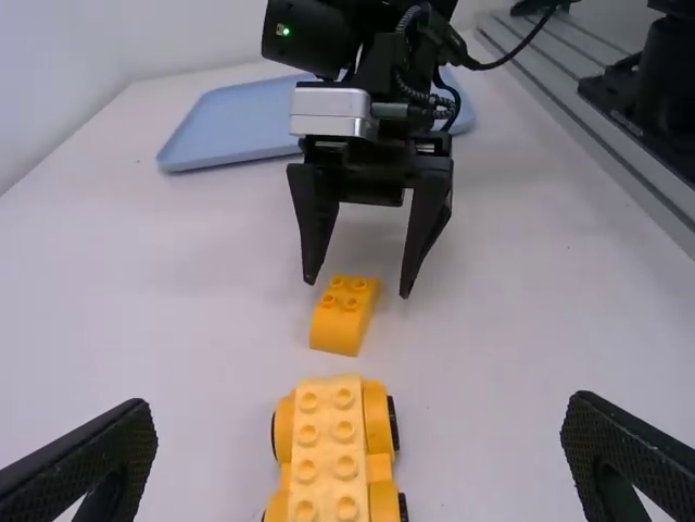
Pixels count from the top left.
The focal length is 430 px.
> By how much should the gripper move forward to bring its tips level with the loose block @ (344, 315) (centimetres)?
15.2
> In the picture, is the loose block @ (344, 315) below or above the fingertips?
Above
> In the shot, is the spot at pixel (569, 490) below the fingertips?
Yes
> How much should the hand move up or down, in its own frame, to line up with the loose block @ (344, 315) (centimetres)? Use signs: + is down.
7.1
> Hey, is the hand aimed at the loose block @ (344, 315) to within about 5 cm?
No
